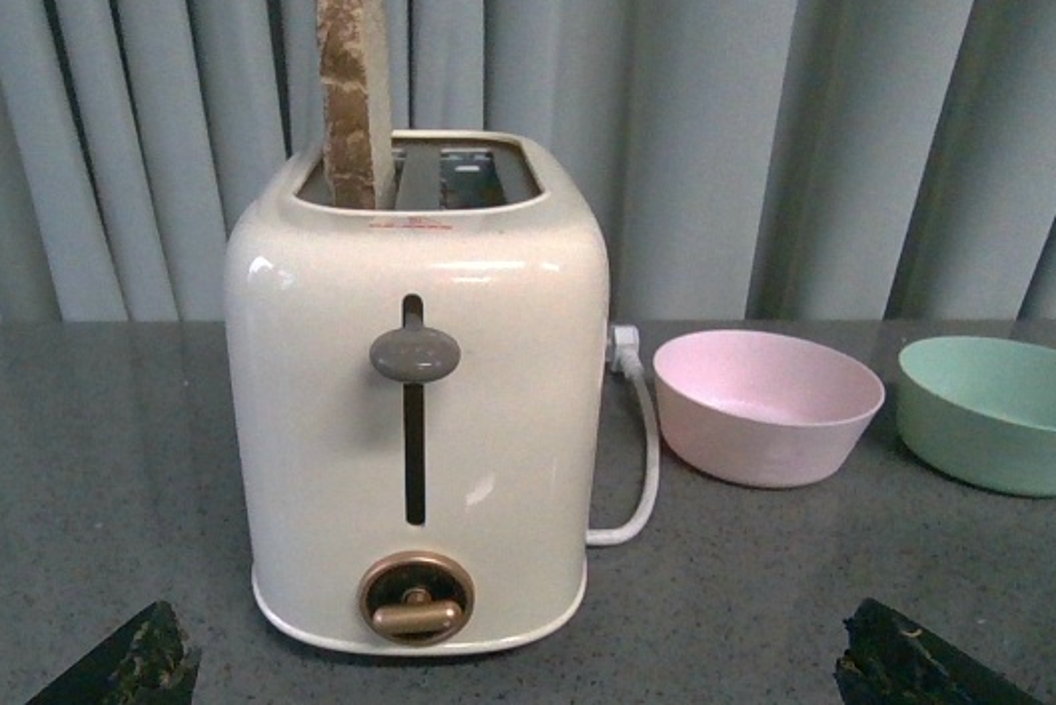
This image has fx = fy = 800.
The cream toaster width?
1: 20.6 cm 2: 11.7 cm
2
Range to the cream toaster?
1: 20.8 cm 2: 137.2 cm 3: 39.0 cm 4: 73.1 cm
1
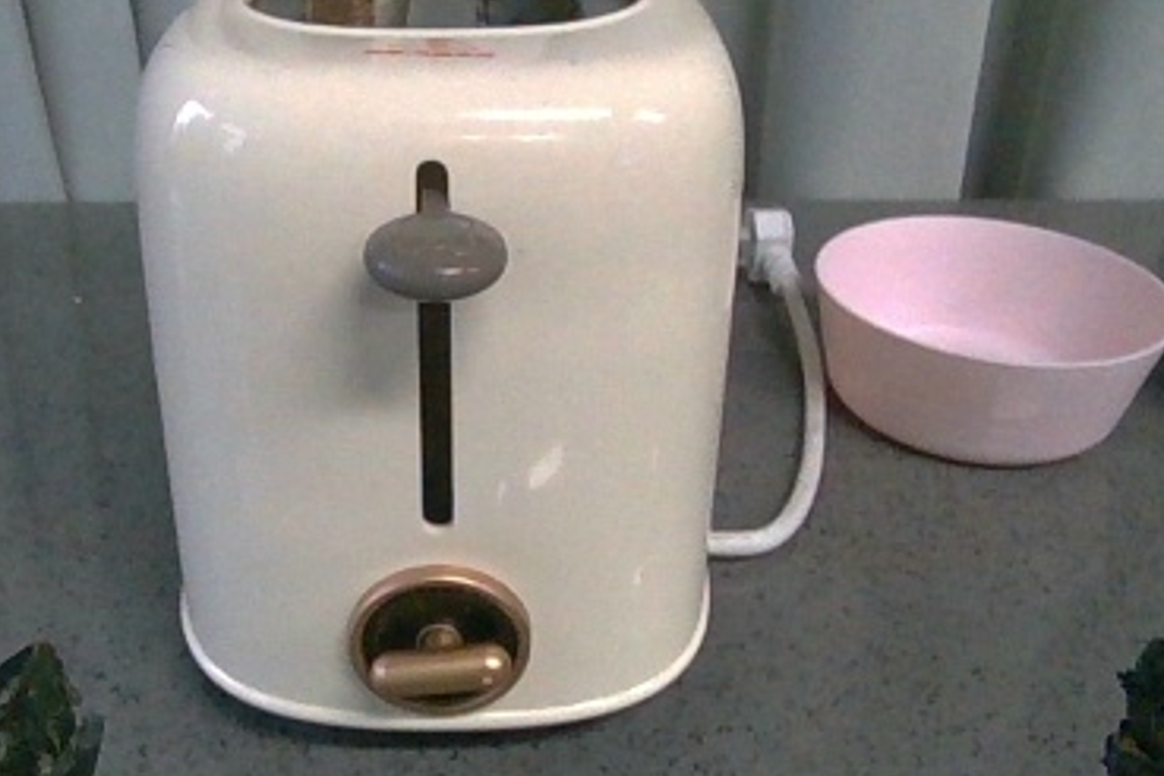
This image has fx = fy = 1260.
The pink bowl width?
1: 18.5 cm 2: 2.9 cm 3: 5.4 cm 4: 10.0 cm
4
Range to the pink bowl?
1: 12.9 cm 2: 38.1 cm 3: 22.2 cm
2
